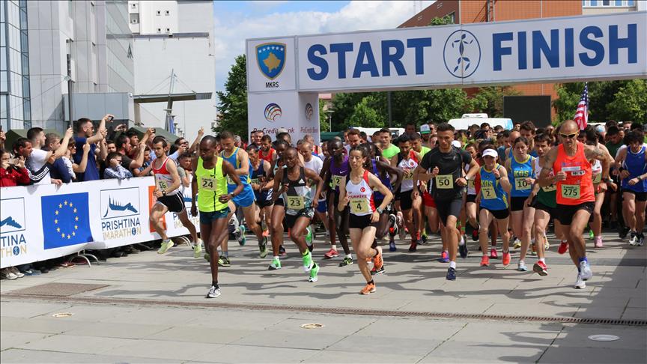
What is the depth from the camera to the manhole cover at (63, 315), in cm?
802.3
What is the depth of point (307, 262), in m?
10.336
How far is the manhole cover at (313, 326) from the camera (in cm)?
755.5
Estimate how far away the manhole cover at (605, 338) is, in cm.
671.5
